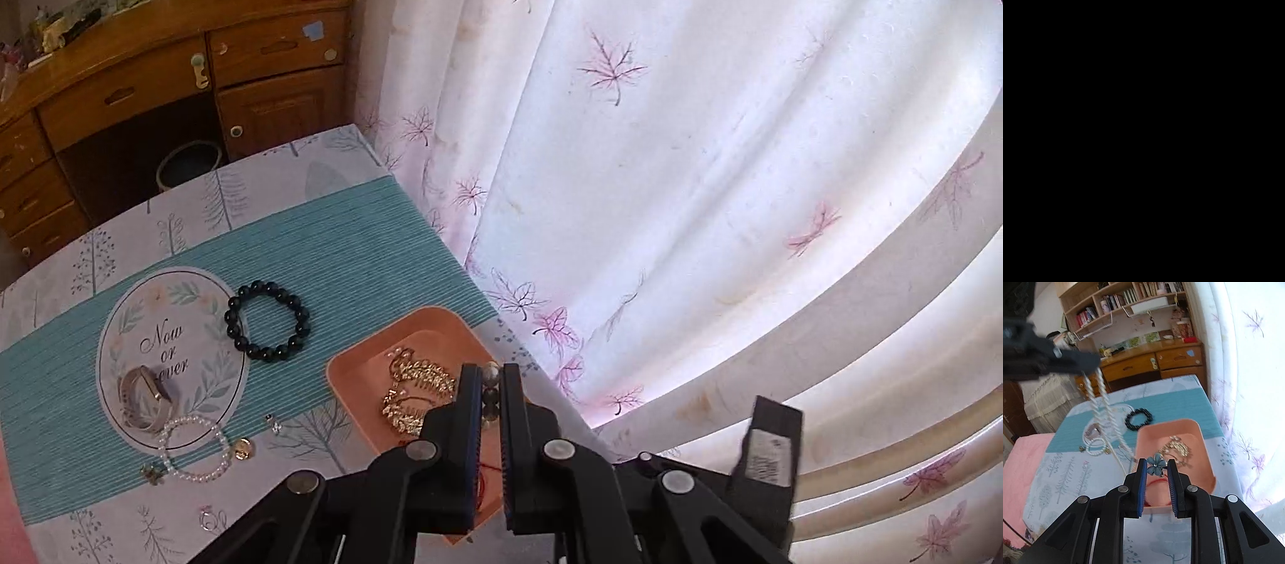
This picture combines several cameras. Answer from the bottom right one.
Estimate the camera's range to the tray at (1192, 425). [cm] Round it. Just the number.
27
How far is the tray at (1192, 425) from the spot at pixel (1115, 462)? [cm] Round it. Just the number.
20
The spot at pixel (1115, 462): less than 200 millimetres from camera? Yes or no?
No
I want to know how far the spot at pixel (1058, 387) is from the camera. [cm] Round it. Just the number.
118
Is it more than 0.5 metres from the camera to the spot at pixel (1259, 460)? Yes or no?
No
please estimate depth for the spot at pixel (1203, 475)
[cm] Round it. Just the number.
21
